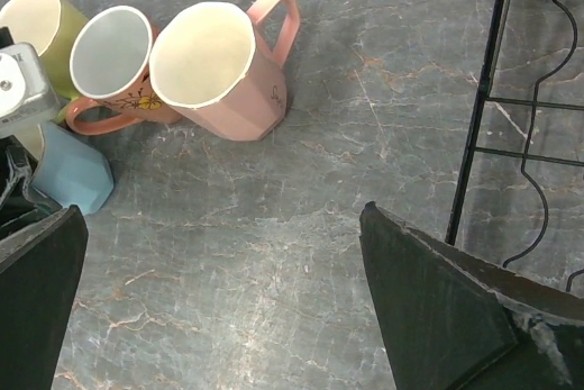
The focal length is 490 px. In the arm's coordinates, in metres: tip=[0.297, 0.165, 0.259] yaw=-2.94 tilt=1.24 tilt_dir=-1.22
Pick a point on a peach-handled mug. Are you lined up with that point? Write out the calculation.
Peach-handled mug: pixel (210, 76)
Going straight down, the gripper lands at: (358, 280)
Error right in the image ≈ -0.084 m
Error up in the image ≈ 0.148 m
Image right, in the arm's axes = (cos(yaw), sin(yaw)) = (cos(-2.94), sin(-2.94)) = (-0.980, -0.200)
Image up, in the arm's axes = (-sin(yaw), cos(yaw)) = (0.200, -0.980)
Move = error right × image right + error up × image up = -0.084 × (-0.980, -0.200) + 0.148 × (0.200, -0.980) = (0.112, -0.128) m
Target = tip + move = (0.297, 0.165) + (0.112, -0.128) = (0.409, 0.037) m
Length of the move = √(0.112² + (-0.128)²) = 0.170 m
Lined up (within 0.02 m)? 0.170 ≥ 0.02, so no
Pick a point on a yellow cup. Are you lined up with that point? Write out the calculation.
Yellow cup: pixel (38, 15)
Going straight down, the gripper lands at: (358, 280)
Error right in the image ≈ -0.239 m
Error up in the image ≈ 0.229 m
Image right, in the arm's axes = (cos(yaw), sin(yaw)) = (cos(-2.94), sin(-2.94)) = (-0.980, -0.200)
Image up, in the arm's axes = (-sin(yaw), cos(yaw)) = (0.200, -0.980)
Move = error right × image right + error up × image up = -0.239 × (-0.980, -0.200) + 0.229 × (0.200, -0.980) = (0.280, -0.177) m
Target = tip + move = (0.297, 0.165) + (0.280, -0.177) = (0.577, -0.012) m
Length of the move = √(0.280² + (-0.177)²) = 0.331 m
Lined up (within 0.02 m)? 0.331 ≥ 0.02, so no
